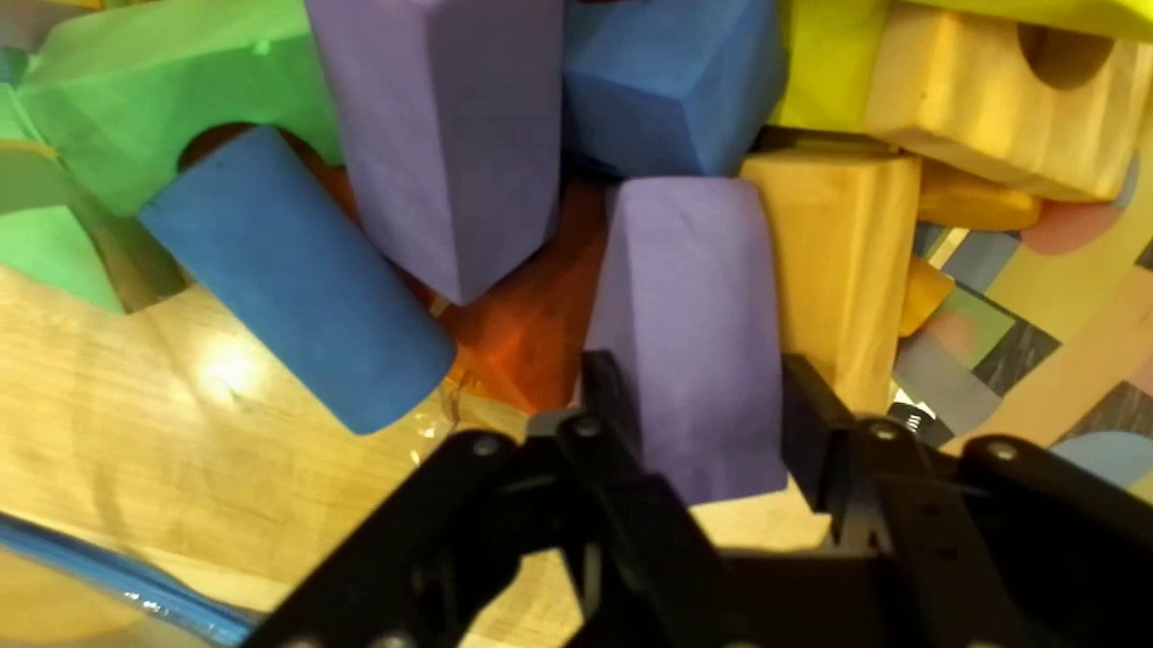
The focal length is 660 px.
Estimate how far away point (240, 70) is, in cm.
16.1
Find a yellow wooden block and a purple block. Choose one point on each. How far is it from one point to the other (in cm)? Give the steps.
Yellow wooden block: at (839, 269), depth ≈ 16.1 cm
Purple block: at (703, 297), depth ≈ 15.4 cm
Difference in the image plane ≈ 3.5 cm
Depth difference = 16.1 - 15.4 = 0.7 cm
Straight-line distance = sqrt(difference in the image plane^2 + depth difference^2) = sqrt(3.5^2 + 0.7^2) = 3.6 cm
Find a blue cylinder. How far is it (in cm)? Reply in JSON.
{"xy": [297, 278], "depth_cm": 16.4}
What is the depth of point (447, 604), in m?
0.10
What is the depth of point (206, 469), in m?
0.28
